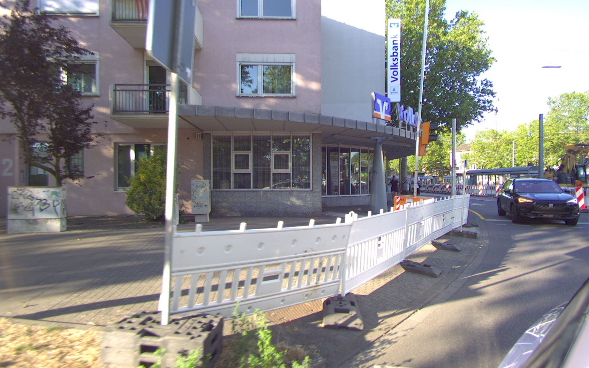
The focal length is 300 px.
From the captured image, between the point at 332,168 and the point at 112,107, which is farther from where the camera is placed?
the point at 332,168

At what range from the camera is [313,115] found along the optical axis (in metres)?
9.55

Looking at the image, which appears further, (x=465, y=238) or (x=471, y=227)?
(x=471, y=227)

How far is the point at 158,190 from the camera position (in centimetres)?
862

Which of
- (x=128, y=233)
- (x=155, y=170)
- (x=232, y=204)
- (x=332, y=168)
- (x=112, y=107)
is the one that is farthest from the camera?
(x=332, y=168)

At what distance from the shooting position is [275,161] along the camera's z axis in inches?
446

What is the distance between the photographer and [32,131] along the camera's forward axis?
27.4 feet

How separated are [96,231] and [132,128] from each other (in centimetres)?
459

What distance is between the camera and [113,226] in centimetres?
852

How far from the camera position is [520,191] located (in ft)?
37.4

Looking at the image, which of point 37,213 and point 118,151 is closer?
point 37,213

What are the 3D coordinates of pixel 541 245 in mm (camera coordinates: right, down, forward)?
(5902, 1479, 7158)

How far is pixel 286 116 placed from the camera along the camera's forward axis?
914 cm

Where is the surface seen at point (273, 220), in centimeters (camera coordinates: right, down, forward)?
(-56, 124, 976)

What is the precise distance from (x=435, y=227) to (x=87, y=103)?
1199 centimetres

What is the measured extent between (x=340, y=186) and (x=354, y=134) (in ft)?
12.8

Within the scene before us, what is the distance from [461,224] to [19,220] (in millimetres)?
12559

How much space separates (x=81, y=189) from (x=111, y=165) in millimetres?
1373

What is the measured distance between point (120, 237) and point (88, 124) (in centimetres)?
418

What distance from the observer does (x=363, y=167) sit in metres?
16.7

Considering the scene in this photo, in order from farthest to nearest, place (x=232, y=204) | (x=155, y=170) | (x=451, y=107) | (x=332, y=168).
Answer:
(x=451, y=107) → (x=332, y=168) → (x=232, y=204) → (x=155, y=170)

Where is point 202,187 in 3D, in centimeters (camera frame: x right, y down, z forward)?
(-272, 22, 939)

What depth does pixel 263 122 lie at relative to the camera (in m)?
9.69
